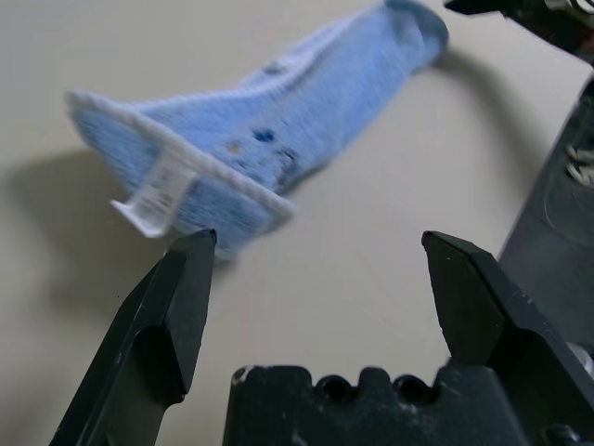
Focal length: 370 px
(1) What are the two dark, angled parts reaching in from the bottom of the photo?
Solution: Gripper fingers
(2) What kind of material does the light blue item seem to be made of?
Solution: Fluffy terry fabric
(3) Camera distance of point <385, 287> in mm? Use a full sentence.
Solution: In this image, the depth of point <385, 287> is roughly 237 mm.
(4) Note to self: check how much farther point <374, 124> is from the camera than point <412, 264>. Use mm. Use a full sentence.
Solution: Point <374, 124> sits deeper in the scene than point <412, 264>, by 79 mm.
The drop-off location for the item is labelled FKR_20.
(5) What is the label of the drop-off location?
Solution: FKR_20
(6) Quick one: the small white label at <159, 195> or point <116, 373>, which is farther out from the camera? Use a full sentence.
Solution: Depth comparison of point <116, 373> and the small white label at <159, 195>: the farther is the small white label at <159, 195>.
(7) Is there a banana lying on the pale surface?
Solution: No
